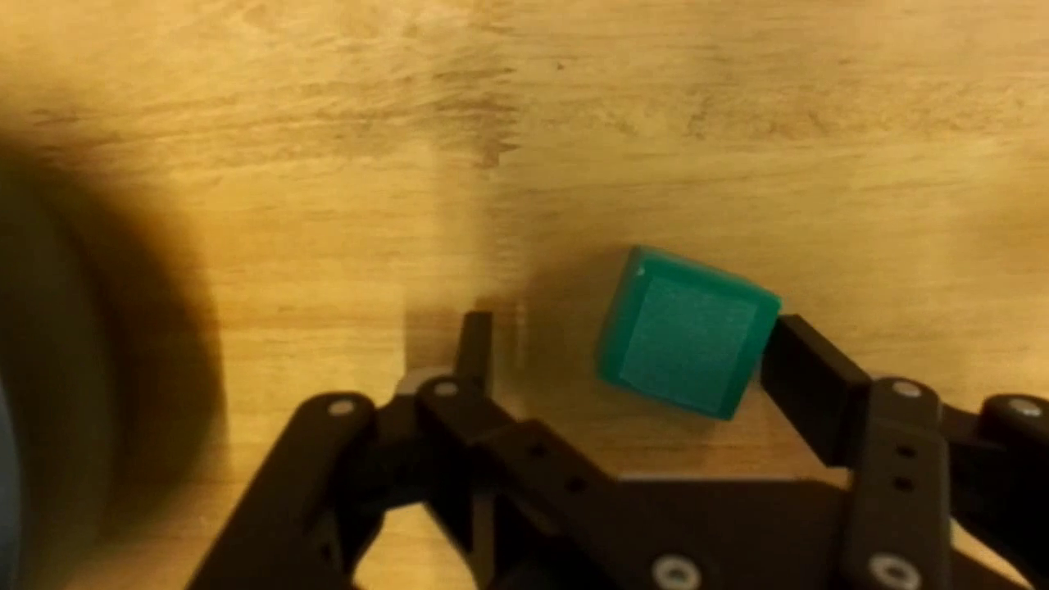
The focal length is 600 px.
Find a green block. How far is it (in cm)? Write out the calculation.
Location: (687, 338)
Opposite edges: (610, 308), (761, 360)
Size in pixels = sqrt((761 - 610)^2 + (360 - 308)^2) = 160 px
Real size ≈ 3.5 cm
Distance = focal length * real size / size in pixels = 600 * 3.5 / 160 = 13.1 cm
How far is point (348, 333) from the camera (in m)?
0.166
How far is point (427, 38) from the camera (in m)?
0.151
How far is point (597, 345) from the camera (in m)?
0.160
